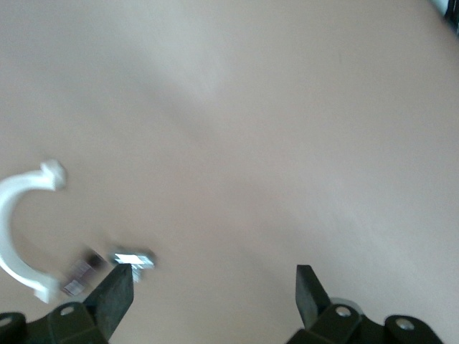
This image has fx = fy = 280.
| L/R of the white clip at (5, 233) w.r.t. gripper | left |
| the white clip at (5, 233) forward separation from fingertips along the gripper's axis | 23.9 cm |
